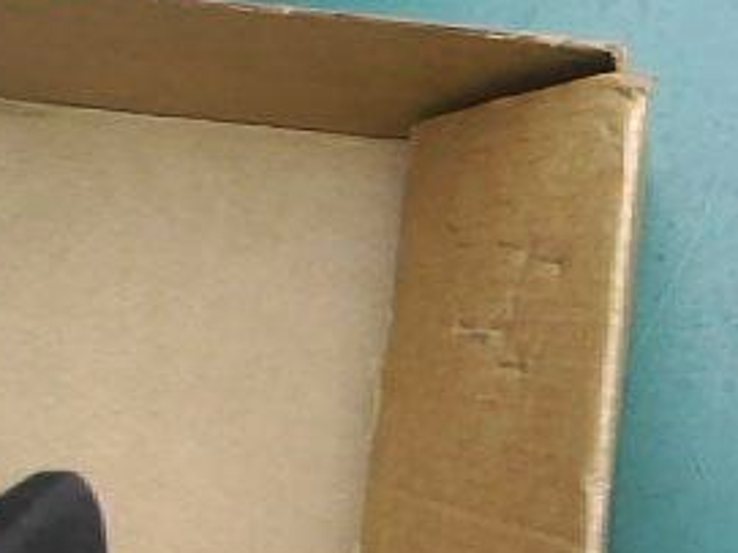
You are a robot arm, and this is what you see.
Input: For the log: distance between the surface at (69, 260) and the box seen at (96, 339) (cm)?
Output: 2.4
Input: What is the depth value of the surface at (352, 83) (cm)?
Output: 31.2
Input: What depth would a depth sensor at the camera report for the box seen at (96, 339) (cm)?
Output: 38.3
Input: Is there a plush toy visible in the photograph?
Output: No, there is no plush toy visible.
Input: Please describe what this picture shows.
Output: The picture shows a corner of an open brown cardboard box resting on a blue-green surface, with part of a dark, rounded object visible at the lower left.
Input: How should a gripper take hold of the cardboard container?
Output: It should pinch one of the upright walls at its top edge, using gentle force so as not to crush the cardboard.
